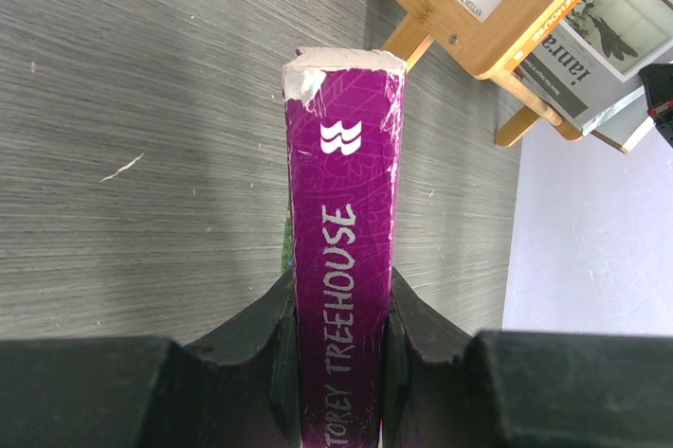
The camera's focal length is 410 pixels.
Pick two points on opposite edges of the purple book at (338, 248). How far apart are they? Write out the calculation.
True size ≈ 2.2 cm
Edge pixels: (293, 248), (391, 248)
Size in the image = 391 − 293 = 98 px
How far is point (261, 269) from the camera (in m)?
0.288
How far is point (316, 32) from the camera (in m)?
0.309
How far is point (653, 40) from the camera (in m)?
0.436
